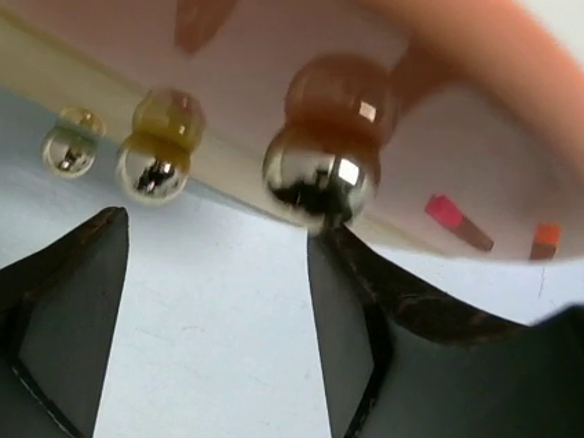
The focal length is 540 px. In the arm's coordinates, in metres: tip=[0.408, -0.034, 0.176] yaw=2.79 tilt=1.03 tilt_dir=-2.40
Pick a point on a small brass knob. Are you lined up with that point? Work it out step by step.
Small brass knob: at (160, 159)
Spot straight below the gripper: (39, 188)
Error right in the image ≈ -0.006 m (measured parallel to the ground, though from here the point appears right of the landing spot)
Error up in the image ≈ 0.017 m
Image right, in the arm's axes = (cos(yaw), sin(yaw)) = (cos(2.79), sin(2.79)) = (-0.939, 0.344)
Image up, in the arm's axes = (-sin(yaw), cos(yaw)) = (-0.344, -0.939)
Move = error right × image right + error up × image up = -0.006 × (-0.939, 0.344) + 0.017 × (-0.344, -0.939) = (0.000, -0.018) m
New position = tip + move = (0.408, -0.034) + (0.000, -0.018) = (0.408, -0.052) m
Distance to move = √(0.000² + (-0.018)²) = 0.018 m
Lined up (within 0.02 m)? 0.018 < 0.02, so yes
